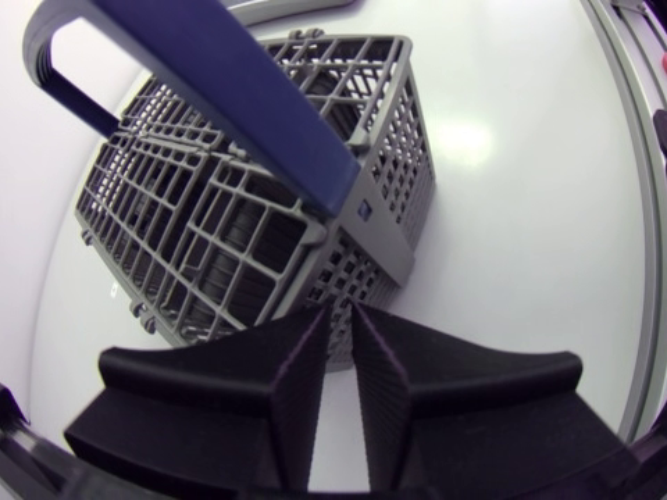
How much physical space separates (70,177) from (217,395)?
76.1 cm

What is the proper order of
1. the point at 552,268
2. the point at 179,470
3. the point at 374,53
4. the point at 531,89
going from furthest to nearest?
the point at 531,89
the point at 552,268
the point at 374,53
the point at 179,470

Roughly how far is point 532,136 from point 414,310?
15.3 centimetres

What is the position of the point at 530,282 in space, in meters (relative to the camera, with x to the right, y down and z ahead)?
(0.119, 0.022, 0.165)

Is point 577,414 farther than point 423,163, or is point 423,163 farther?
point 423,163

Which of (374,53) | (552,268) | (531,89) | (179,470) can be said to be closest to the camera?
(179,470)

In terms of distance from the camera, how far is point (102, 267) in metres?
0.356

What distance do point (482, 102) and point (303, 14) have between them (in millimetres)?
304

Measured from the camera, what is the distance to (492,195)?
189 mm

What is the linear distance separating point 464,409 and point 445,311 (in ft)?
0.494

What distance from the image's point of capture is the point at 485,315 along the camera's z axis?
17.1 centimetres

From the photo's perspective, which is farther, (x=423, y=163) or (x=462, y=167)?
(x=462, y=167)

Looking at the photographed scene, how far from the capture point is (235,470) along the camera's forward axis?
3.1cm

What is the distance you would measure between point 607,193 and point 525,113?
0.089 meters

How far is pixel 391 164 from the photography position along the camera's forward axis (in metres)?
0.137

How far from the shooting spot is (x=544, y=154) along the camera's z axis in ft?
0.591

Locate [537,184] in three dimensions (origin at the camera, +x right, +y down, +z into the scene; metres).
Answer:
(0.138, -0.042, 0.178)

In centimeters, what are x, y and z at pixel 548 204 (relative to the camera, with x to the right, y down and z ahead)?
(14.1, -2.7, 17.1)

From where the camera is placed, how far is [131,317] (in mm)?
297

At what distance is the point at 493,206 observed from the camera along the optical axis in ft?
0.613

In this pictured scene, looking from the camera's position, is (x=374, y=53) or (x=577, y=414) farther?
(x=374, y=53)

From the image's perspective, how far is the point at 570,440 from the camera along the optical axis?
0.030m

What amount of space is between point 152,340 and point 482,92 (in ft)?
1.255
